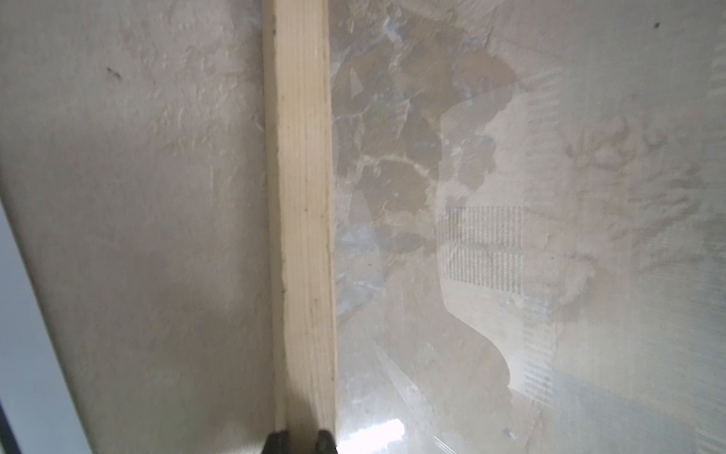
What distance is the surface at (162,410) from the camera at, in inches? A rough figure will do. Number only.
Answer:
4
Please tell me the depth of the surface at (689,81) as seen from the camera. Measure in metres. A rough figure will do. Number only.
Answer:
0.18
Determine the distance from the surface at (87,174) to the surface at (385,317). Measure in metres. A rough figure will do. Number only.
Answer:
0.10
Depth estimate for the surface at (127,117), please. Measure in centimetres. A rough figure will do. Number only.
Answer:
9
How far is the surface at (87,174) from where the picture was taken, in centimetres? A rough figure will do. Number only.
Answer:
9
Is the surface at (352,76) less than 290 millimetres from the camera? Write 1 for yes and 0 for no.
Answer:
1
